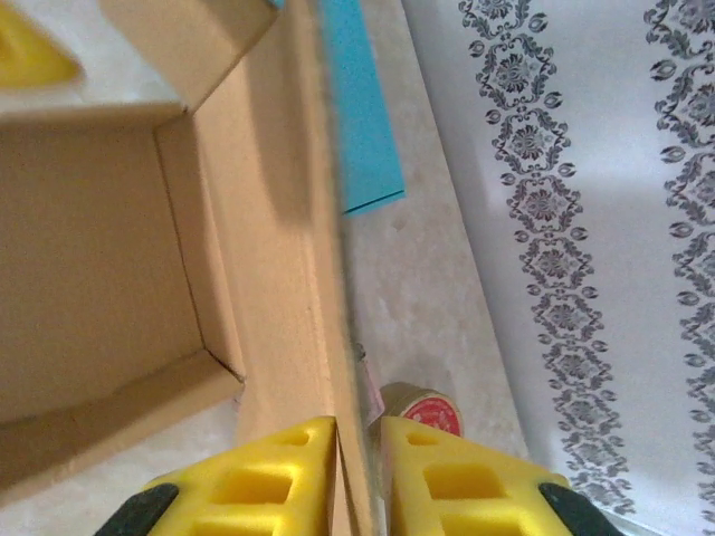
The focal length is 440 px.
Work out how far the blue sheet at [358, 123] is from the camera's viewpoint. 12.4 in.
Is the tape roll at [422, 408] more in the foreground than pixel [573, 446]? Yes.
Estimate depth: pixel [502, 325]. 19.5 in.
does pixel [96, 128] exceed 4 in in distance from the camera Yes.
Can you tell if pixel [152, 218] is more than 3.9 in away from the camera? Yes.
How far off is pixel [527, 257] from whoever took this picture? 17.3 in.
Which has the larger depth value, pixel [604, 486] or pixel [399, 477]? Pixel [604, 486].
